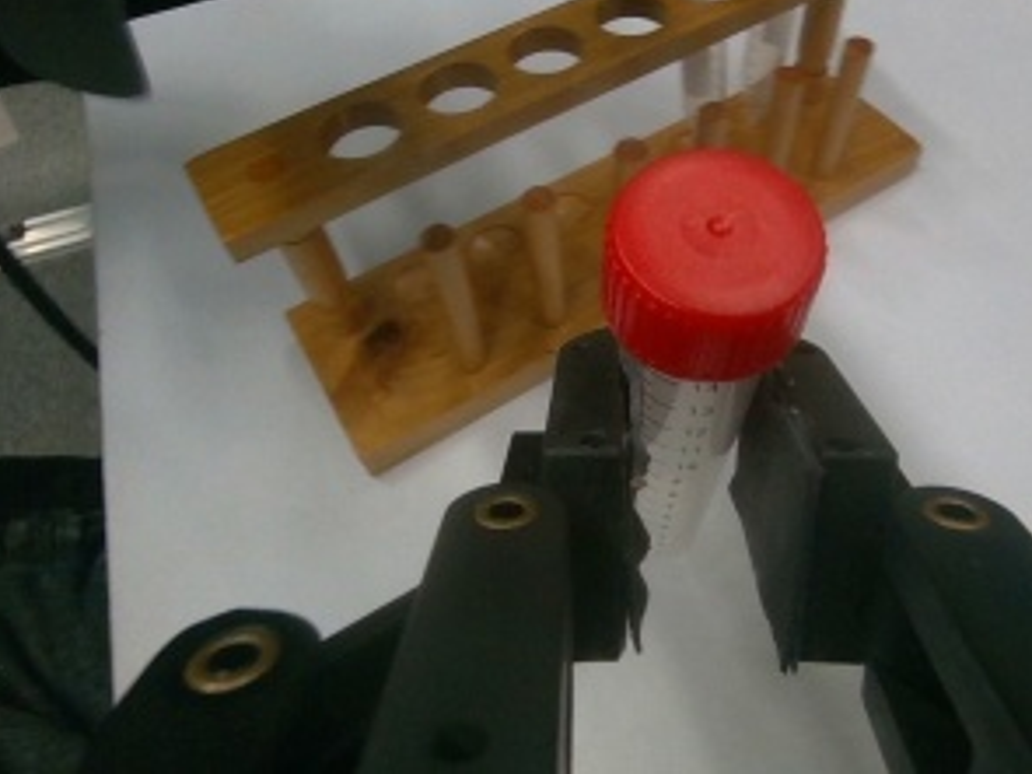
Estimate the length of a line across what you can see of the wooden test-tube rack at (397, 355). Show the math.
Real size ≈ 22.4 cm
Edge pixels: (293, 311), (834, 41)
Apparent size = √((834 − 293)² + (311 − 41)²) = 605 px
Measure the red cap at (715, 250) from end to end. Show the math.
Real size ≈ 2.1 cm
Edge pixels: (706, 380), (722, 153)
Apparent size = √((722 − 706)² + (380 − 153)²) = 228 px
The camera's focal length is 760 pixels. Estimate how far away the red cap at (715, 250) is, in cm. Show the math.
Distance = focal length × real size / apparent size = 760 × 2.1 / 228 = 7.0 cm
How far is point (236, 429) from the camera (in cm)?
25.2
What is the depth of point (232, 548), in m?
0.229
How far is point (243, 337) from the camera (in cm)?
27.2
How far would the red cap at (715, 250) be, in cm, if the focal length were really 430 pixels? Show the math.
Distance = focal length × real size / apparent size = 430 × 2.1 / 228 = 4.0 cm
